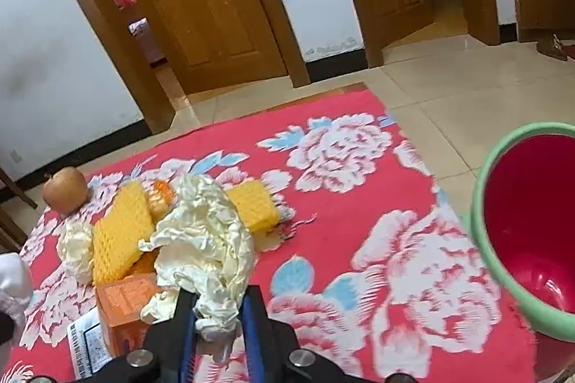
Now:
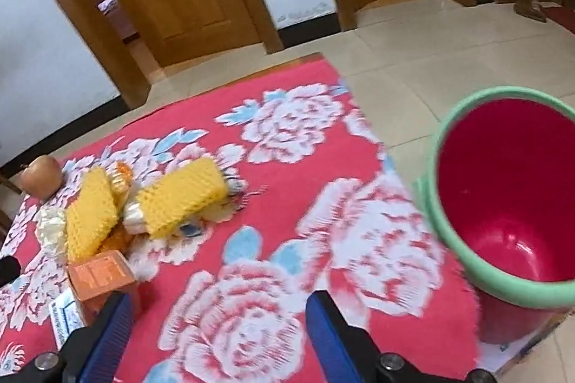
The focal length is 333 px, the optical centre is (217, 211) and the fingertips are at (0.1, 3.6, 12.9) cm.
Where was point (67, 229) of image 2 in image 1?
[94, 246]
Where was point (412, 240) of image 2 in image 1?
[471, 276]
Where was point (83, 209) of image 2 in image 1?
[114, 226]
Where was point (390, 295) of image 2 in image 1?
[451, 332]
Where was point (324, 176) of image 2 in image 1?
[377, 207]
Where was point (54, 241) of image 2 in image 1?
[78, 258]
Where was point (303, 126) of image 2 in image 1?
[352, 156]
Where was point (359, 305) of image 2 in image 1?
[420, 343]
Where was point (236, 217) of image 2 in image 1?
[284, 247]
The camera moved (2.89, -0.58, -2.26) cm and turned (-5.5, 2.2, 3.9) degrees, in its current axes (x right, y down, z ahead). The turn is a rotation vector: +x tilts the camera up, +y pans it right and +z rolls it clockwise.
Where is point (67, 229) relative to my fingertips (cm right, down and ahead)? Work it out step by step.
Match in image 1: (94, 246)
Lens distortion: too large to triangulate
Depth by eye: about 33.5 cm
Right of the camera: about -16.2 cm
Down from the camera: about 1.9 cm
From the fingertips = (right, down, depth) - fingertips = (-16.2, 1.9, 33.5) - (0.1, 3.6, 12.9) = (-16.3, -1.7, 20.6) cm
Is that point where the fingertips would close? no
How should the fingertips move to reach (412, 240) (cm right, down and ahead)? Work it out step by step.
Match in image 1: (471, 276)
Lens distortion: too large to triangulate
Depth by eye: about 20.6 cm
Right of the camera: about 13.8 cm
Down from the camera: about 2.1 cm
From the fingertips = (right, down, depth) - fingertips = (13.8, 2.1, 20.6) - (0.1, 3.6, 12.9) = (13.7, -1.5, 7.7) cm
Is that point where the fingertips would close? no
